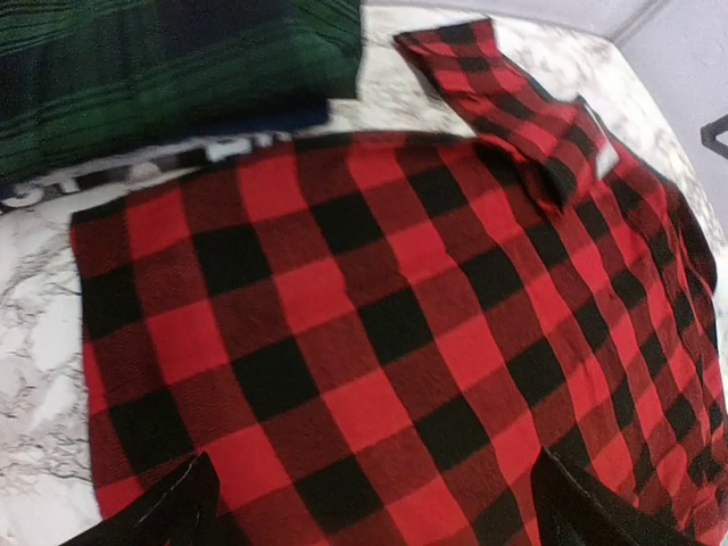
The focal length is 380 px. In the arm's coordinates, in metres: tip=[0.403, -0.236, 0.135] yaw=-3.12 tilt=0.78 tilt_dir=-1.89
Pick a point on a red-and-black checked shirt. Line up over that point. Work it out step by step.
Red-and-black checked shirt: at (367, 317)
Going straight down, the gripper lands at: (308, 436)
Offset right in the image ≈ 0.037 m
Offset up in the image ≈ 0.070 m
Image right, in the arm's axes = (cos(yaw), sin(yaw)) = (cos(-3.12), sin(-3.12)) = (-1.000, -0.022)
Image up, in the arm's axes = (-sin(yaw), cos(yaw)) = (0.022, -1.000)
Move = offset right × image right + offset up × image up = 0.037 × (-1.000, -0.022) + 0.070 × (0.022, -1.000) = (-0.035, -0.071) m
Target = tip + move = (0.403, -0.236) + (-0.035, -0.071) = (0.368, -0.307) m
Distance to move = √((-0.035)² + (-0.071)²) = 0.079 m
Lined up before the move (within 0.02 m)? 0.079 ≥ 0.02, so no
